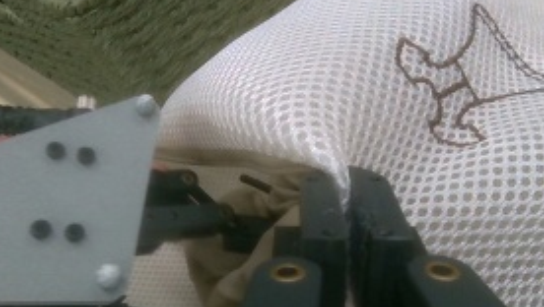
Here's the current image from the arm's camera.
is the spot at pixel [97, 81] nearer to camera compared to the spot at pixel [330, 164]
Answer in JSON. Answer: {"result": false}
In terms of depth, which comes first from the camera: the spot at pixel [511, 296] or the spot at pixel [410, 115]? Answer in JSON. Answer: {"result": "spot at pixel [511, 296]"}
I wonder if the spot at pixel [511, 152] is further away from the camera than the spot at pixel [200, 63]. Answer in JSON. Answer: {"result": false}
depth of the spot at pixel [135, 42]
In cm, please. Answer in JSON. Answer: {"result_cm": 26}
Based on this photo, what's the distance between the spot at pixel [330, 164] and the spot at pixel [511, 296] in cm? Answer in JSON. Answer: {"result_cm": 7}
